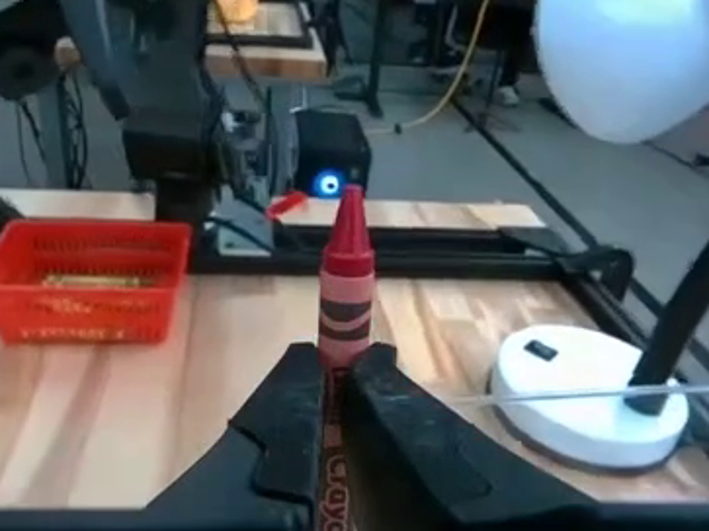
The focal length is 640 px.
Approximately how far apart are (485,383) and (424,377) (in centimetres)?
4.5

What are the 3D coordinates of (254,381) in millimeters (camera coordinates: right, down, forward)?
(-73, 84, 455)

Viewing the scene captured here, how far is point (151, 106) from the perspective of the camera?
495 millimetres

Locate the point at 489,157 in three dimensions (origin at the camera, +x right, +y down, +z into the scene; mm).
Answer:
(731, -599, 3625)

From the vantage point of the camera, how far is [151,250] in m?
0.538

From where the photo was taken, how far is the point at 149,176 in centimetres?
53.6

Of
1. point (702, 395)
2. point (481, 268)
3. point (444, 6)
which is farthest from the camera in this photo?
point (444, 6)

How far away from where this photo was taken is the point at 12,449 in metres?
0.367

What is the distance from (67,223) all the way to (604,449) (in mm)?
438

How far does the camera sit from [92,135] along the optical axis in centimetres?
165.5

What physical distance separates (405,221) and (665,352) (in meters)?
0.358

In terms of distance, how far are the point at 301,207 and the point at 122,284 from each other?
24.3cm

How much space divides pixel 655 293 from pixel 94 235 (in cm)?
232.2

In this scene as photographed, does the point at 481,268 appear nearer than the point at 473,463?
No

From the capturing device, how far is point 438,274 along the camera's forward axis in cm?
62.2

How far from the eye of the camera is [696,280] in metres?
0.388

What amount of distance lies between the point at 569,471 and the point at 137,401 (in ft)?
0.936

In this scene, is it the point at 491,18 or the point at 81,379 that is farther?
the point at 491,18

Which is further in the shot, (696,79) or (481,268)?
(481,268)

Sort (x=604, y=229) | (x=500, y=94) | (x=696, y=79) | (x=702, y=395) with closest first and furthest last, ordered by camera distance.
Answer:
(x=696, y=79) → (x=702, y=395) → (x=604, y=229) → (x=500, y=94)

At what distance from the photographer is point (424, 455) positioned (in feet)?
0.230

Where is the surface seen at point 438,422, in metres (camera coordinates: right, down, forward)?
(0.010, 0.019, 0.078)

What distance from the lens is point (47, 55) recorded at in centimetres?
20.8
